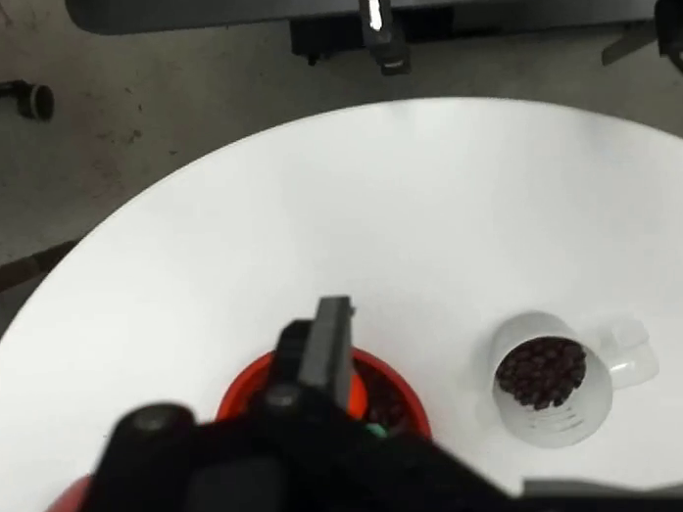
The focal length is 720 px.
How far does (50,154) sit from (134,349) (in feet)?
3.51

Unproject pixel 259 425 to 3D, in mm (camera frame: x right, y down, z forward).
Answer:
(-13, 26, 114)

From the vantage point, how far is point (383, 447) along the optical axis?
0.321 feet

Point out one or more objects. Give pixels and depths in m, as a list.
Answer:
- bowl (414, 398): 0.544 m
- jar (555, 423): 0.572 m

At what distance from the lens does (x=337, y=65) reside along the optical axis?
1433mm

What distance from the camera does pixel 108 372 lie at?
640 millimetres

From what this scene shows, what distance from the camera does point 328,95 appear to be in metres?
1.45

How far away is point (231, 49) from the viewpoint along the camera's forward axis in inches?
57.27

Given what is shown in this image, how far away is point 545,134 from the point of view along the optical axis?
0.54 meters

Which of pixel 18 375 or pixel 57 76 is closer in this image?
pixel 18 375

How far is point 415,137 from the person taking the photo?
0.55 meters

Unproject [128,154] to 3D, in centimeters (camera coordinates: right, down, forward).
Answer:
(-43.8, -21.2, 154.0)

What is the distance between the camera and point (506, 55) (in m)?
1.39

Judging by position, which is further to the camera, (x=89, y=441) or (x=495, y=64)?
(x=495, y=64)

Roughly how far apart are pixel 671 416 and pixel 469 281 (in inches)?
7.73

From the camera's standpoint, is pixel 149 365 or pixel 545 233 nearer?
pixel 545 233

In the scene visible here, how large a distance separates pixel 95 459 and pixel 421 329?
0.32 metres

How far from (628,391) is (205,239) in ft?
1.19
